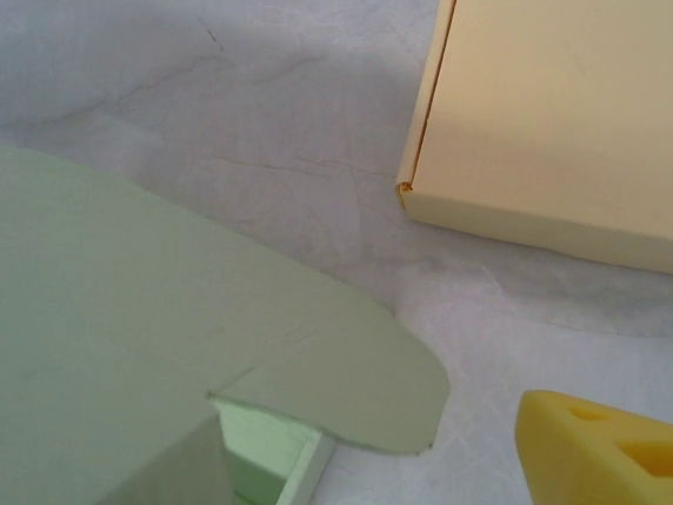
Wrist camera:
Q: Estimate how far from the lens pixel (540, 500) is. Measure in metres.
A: 0.084
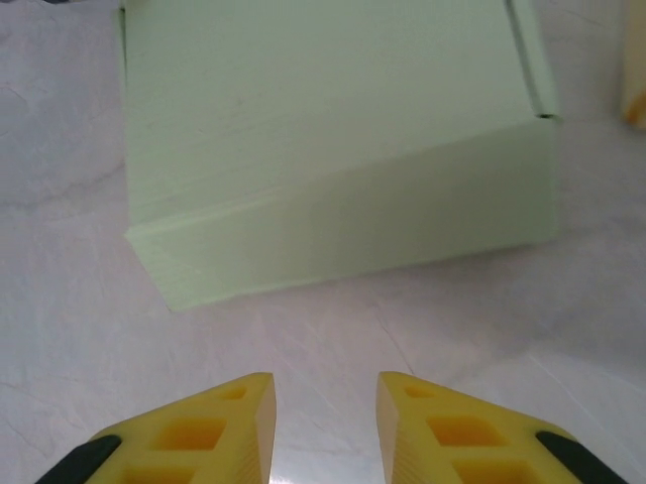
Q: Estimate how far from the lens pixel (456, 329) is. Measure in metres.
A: 0.148
